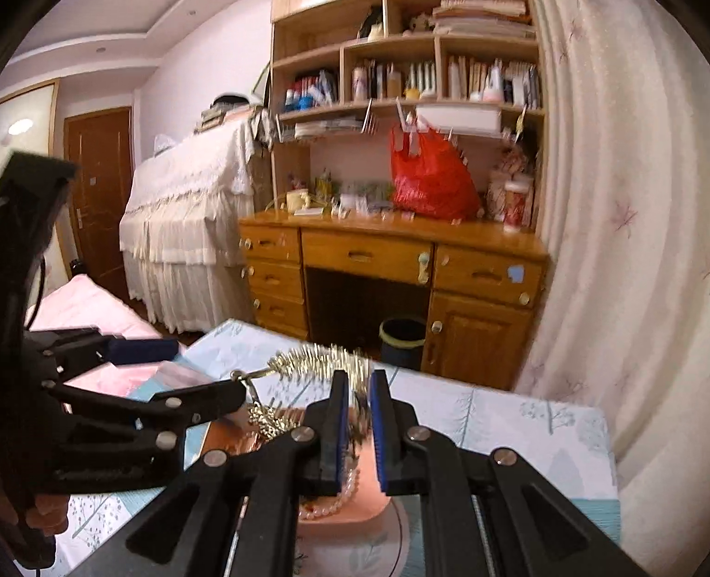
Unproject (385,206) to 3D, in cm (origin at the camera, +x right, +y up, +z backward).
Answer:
(12.6, 34.1, -114.1)

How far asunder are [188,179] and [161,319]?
3.227ft

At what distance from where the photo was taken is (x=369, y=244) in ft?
3.014

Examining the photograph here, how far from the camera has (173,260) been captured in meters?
1.321

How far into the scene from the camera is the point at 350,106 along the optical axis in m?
0.976

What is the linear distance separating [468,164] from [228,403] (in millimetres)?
1274

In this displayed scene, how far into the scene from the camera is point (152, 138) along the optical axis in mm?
2048

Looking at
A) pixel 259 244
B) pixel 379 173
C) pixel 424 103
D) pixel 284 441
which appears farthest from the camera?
pixel 379 173

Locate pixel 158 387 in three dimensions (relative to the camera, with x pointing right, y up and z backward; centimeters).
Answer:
(-30.2, -14.7, -33.9)

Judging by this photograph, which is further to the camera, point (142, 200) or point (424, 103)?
point (142, 200)

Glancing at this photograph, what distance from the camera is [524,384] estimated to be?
2.283ft

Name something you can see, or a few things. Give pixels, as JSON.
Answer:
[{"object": "gold spiky necklace", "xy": [320, 358]}, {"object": "tray", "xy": [338, 518]}]

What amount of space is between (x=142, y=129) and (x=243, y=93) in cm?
180.9

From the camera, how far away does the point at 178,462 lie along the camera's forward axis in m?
0.070

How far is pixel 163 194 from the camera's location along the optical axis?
4.601 feet

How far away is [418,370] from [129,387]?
1.021 metres

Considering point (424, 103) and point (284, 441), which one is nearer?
point (284, 441)

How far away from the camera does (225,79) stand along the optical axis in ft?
4.721
